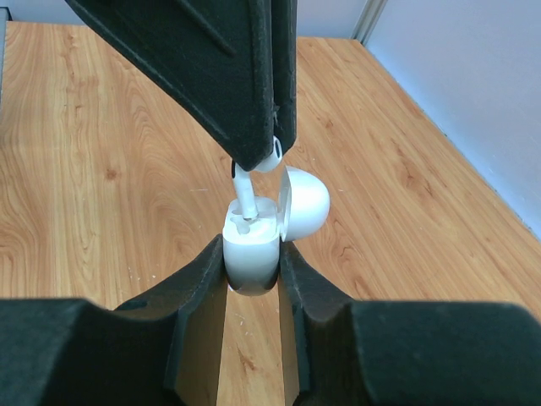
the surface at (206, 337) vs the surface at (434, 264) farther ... surface at (434, 264)
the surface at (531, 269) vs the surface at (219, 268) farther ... surface at (531, 269)
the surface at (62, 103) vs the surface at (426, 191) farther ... surface at (426, 191)
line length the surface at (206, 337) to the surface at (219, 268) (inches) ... 1.0
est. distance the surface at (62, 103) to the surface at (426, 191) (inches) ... 21.6
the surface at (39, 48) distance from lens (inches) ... 19.6
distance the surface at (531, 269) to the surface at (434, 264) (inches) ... 6.6
